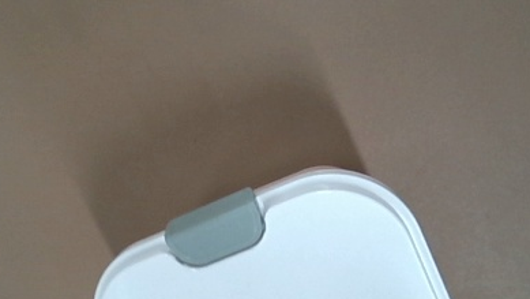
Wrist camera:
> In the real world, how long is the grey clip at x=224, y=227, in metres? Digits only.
0.063
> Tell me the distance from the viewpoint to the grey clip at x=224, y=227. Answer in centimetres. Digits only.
33.3
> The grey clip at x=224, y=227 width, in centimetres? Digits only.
3.5
